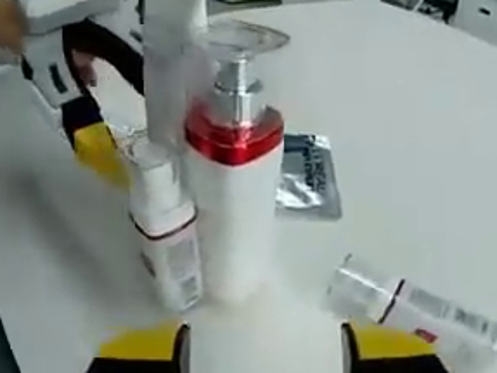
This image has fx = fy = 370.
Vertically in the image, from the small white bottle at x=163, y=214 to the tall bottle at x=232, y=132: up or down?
up
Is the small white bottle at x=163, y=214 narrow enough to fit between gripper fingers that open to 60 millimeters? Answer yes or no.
yes
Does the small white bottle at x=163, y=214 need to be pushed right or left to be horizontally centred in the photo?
right
